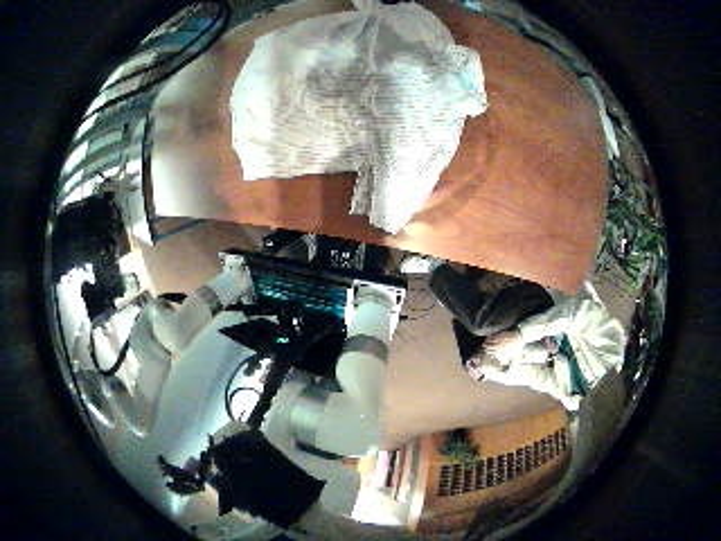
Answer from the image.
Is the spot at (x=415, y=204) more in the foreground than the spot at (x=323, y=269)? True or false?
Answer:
True
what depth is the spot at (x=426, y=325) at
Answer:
About 132.0 centimeters
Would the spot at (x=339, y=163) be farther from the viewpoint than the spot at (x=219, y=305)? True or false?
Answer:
False
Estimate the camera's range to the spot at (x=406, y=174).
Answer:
About 22.8 centimeters
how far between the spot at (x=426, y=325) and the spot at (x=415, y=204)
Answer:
About 132.5 centimeters
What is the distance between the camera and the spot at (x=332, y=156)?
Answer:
About 24.1 centimeters
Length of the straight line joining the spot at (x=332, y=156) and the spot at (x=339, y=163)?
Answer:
About 1.6 centimeters
